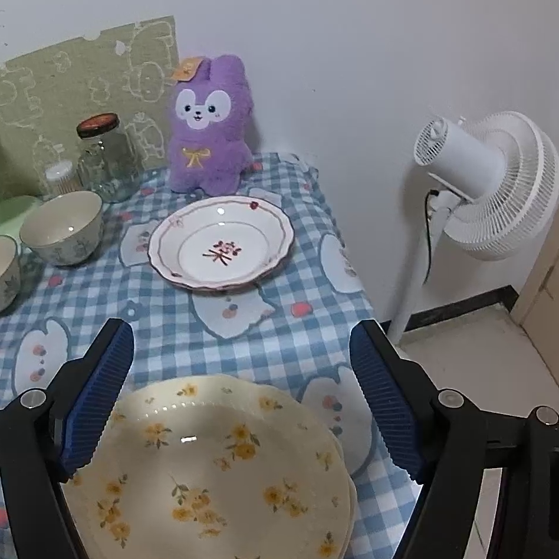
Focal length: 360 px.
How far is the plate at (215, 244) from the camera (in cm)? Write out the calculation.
Real size ≈ 17.5 cm
Opposite edges: (150, 261), (291, 226)
Apparent size = sqrt((291 - 150)^2 + (261 - 226)^2) = 145 px
Distance from the camera = focal length * real size / apparent size = 360 * 17.5 / 145 = 43.4 cm
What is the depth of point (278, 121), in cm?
64.9
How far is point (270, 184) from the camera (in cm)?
58.3
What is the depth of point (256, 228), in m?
0.483
